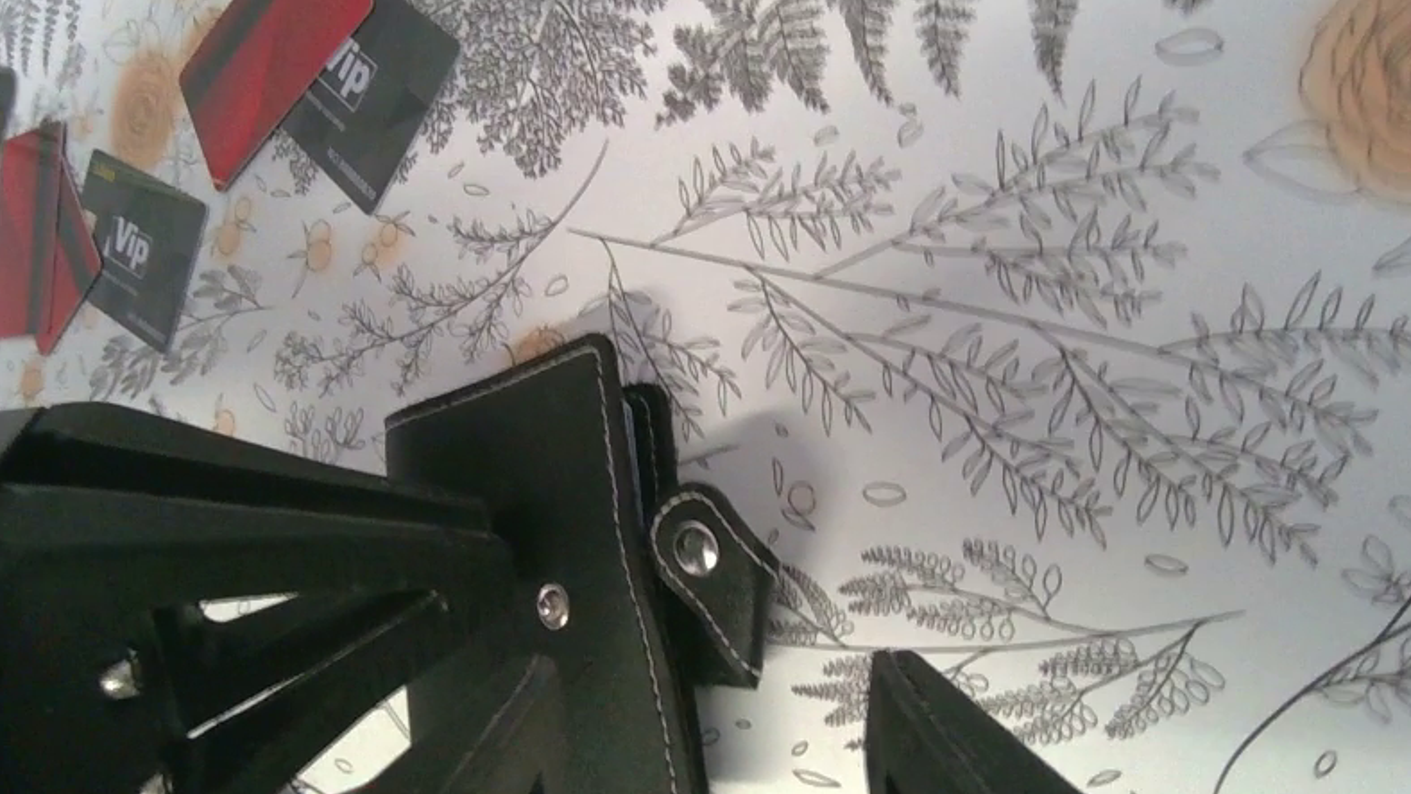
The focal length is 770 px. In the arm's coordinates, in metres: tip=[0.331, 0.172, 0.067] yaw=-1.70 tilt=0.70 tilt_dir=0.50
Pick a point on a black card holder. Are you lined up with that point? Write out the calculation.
Black card holder: pixel (539, 441)
Going straight down, the gripper lands at: (863, 629)
Error right in the image: about -0.062 m
Error up in the image: about 0.037 m
Image right, in the arm's axes = (cos(yaw), sin(yaw)) = (cos(-1.70), sin(-1.70)) = (-0.129, -0.992)
Image up, in the arm's axes = (-sin(yaw), cos(yaw)) = (0.992, -0.129)
Move = error right * image right + error up * image up = -0.062 * (-0.129, -0.992) + 0.037 * (0.992, -0.129) = (0.045, 0.057) m
Goal = tip + move = (0.331, 0.172) + (0.045, 0.057) = (0.376, 0.229) m
Distance to move = sqrt(0.045^2 + 0.057^2) = 0.073 m
Lined up (within 0.02 m)? 0.073 >= 0.02, so no
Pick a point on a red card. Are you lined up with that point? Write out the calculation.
Red card: pixel (285, 25)
Going straight down, the gripper lands at: (863, 629)
Error right in the image: about -0.178 m
Error up in the image: about 0.174 m
Image right, in the arm's axes = (cos(yaw), sin(yaw)) = (cos(-1.70), sin(-1.70)) = (-0.129, -0.992)
Image up, in the arm's axes = (-sin(yaw), cos(yaw)) = (0.992, -0.129)
Move = error right * image right + error up * image up = -0.178 * (-0.129, -0.992) + 0.174 * (0.992, -0.129) = (0.196, 0.154) m
Goal = tip + move = (0.331, 0.172) + (0.196, 0.154) = (0.527, 0.326) m
Distance to move = sqrt(0.196^2 + 0.154^2) = 0.249 m
Lined up (within 0.02 m)? 0.249 >= 0.02, so no
